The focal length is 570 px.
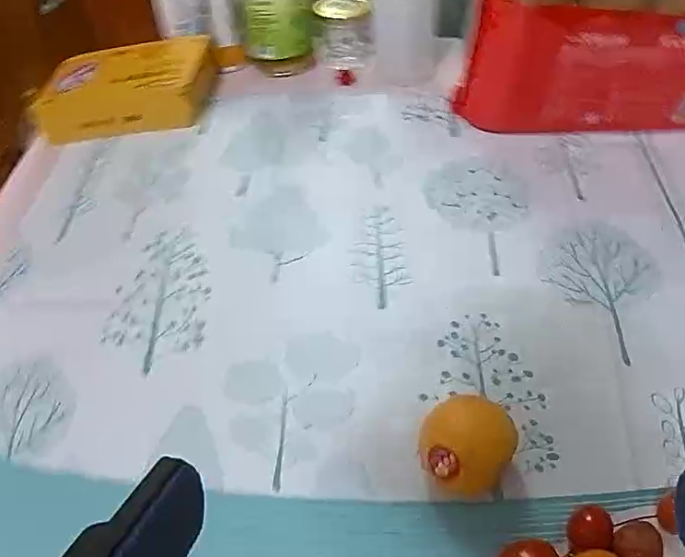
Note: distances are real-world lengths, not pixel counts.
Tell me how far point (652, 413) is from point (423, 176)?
9.82 inches

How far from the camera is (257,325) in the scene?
1.212ft

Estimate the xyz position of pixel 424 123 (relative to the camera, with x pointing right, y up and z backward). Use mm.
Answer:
(70, 137, -486)

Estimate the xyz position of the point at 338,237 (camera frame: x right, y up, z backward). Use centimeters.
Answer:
(-0.3, 3.0, -41.1)

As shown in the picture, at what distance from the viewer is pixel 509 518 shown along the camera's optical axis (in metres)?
0.280

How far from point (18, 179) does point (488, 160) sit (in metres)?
0.446

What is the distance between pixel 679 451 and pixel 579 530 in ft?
0.310

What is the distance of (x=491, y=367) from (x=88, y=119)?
1.422 feet

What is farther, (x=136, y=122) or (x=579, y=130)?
(x=136, y=122)

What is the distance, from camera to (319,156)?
18.38 inches

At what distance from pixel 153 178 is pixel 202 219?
7.8 cm

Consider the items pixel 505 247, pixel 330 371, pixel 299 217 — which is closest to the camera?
pixel 330 371

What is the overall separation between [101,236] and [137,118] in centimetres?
13.3

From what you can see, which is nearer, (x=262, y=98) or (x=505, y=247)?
(x=505, y=247)

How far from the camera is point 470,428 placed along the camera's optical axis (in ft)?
0.882

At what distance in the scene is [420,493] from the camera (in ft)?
0.966

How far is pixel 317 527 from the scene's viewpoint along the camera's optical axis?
0.945 ft

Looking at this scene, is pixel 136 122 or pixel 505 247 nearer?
pixel 505 247

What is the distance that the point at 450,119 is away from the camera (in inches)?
19.21

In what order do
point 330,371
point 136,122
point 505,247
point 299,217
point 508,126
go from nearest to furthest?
point 330,371, point 505,247, point 299,217, point 508,126, point 136,122

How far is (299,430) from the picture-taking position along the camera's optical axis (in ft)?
1.060

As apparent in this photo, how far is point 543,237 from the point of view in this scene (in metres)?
0.398

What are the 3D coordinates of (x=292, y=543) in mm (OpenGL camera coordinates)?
(-31, -142, -283)
